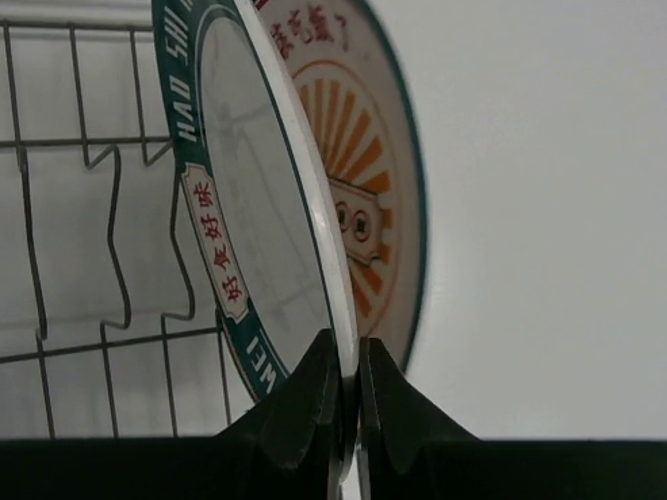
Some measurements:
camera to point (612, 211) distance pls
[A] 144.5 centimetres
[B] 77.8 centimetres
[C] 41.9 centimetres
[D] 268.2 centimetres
C

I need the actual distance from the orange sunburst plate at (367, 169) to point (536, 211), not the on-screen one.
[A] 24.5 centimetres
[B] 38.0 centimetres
A

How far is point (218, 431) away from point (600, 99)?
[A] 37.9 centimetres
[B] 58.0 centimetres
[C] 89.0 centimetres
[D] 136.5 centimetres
A

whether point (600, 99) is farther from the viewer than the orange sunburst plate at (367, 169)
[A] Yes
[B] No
A

